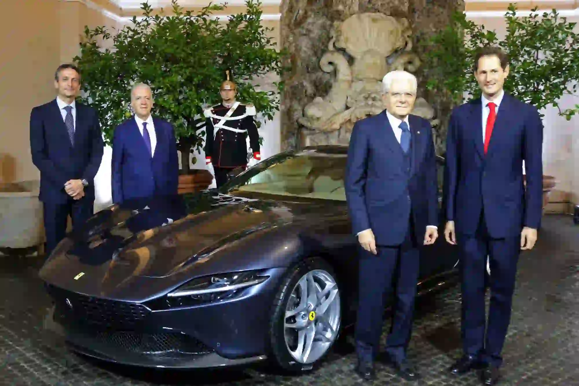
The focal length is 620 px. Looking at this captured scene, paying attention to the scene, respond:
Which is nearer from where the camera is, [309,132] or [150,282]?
[150,282]

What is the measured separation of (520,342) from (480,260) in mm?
803

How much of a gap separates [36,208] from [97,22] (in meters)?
3.66

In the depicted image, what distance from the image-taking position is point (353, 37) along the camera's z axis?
726 cm

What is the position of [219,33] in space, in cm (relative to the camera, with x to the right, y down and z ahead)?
(-81, -184, 713)

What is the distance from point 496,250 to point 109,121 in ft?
17.7

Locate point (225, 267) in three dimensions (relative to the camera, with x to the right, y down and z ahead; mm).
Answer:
(-260, 303, 2520)

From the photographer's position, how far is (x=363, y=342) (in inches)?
111

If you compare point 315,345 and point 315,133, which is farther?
point 315,133

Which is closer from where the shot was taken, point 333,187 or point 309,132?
point 333,187

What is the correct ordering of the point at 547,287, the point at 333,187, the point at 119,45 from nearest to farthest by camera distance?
1. the point at 333,187
2. the point at 547,287
3. the point at 119,45

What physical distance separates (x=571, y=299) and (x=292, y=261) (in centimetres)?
242

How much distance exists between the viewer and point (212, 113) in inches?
221

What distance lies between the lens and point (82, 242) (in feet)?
9.86

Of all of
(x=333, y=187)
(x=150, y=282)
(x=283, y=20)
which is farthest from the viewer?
(x=283, y=20)

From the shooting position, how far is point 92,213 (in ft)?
13.7

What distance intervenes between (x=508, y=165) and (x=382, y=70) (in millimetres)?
4737

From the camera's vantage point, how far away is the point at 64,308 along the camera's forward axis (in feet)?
8.92

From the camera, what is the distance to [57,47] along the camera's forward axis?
7.54 metres

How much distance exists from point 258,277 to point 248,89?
4.61 metres

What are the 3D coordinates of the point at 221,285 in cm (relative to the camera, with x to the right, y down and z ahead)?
(-27, 37, 249)

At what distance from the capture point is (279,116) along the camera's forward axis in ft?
28.6

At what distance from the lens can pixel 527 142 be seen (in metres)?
2.64
